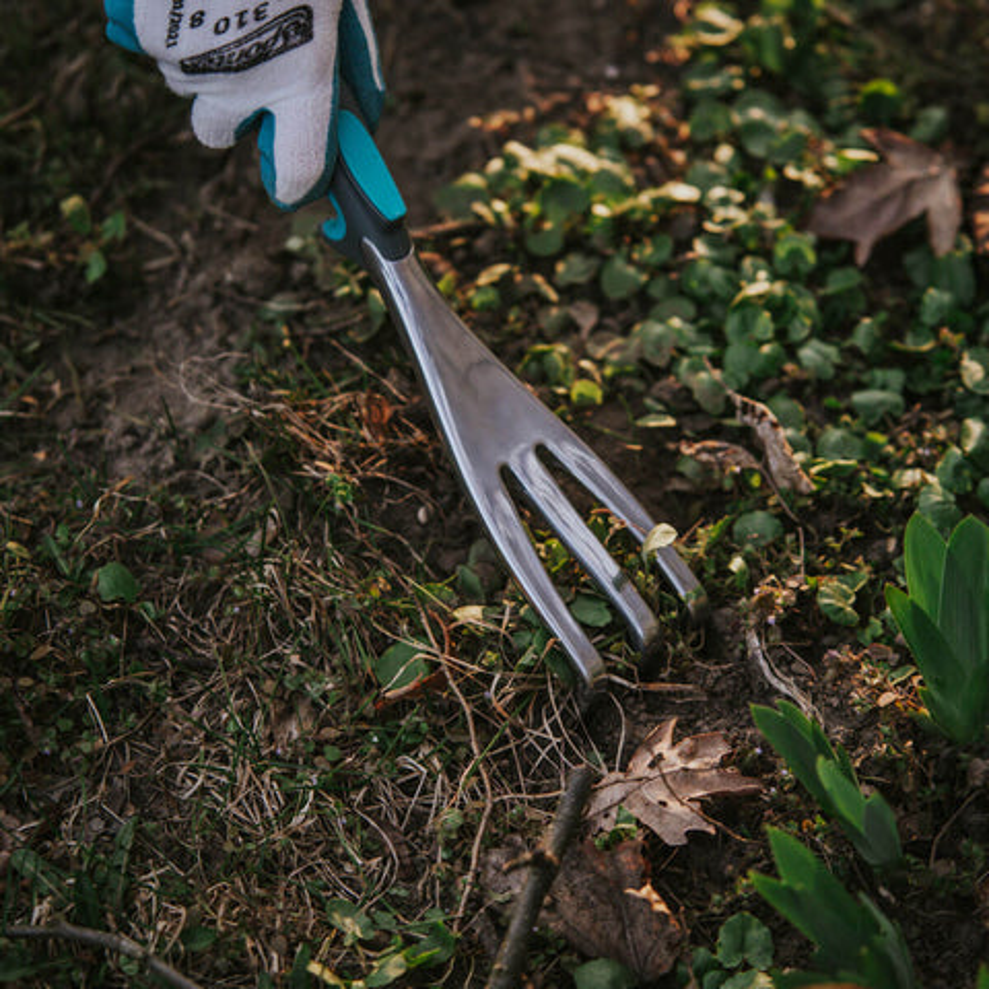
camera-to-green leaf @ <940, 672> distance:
0.477 metres
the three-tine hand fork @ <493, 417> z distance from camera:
0.568 metres
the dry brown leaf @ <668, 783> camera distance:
0.514 metres
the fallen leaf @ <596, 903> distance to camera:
0.498 metres
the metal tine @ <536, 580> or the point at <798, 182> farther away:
the point at <798, 182>
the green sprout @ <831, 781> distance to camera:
0.453 metres
